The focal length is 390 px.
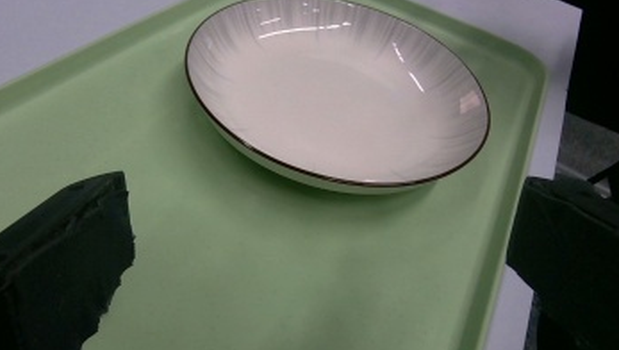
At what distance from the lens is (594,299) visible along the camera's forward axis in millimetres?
68

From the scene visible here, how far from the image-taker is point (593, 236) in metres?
0.068

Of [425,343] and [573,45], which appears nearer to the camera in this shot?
[425,343]

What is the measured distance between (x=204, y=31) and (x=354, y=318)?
0.600 ft

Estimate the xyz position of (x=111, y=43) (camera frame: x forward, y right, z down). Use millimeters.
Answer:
(239, -128, -85)

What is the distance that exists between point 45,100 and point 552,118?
13.66 inches

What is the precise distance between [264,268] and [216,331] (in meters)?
0.034

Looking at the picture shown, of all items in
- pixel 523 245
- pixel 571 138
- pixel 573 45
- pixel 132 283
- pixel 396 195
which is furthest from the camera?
pixel 571 138

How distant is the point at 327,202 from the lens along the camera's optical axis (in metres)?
0.203

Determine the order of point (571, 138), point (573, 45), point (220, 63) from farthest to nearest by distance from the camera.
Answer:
point (571, 138)
point (573, 45)
point (220, 63)

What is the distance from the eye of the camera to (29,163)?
177mm

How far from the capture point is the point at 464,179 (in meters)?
0.238

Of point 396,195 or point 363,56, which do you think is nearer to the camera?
point 396,195

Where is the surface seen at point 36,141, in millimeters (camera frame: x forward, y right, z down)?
(186, -139, -17)

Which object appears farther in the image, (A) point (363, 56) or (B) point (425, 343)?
(A) point (363, 56)

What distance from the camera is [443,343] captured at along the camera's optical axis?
0.553 ft

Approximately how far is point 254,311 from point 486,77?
0.875 ft

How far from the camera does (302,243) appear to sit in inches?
7.25

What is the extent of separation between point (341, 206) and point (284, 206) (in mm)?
30

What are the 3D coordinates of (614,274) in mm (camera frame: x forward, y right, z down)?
(65, 49, 16)

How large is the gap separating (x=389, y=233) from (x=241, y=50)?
15.0 cm

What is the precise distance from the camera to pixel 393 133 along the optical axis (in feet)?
0.820

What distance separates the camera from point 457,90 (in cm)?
25.5
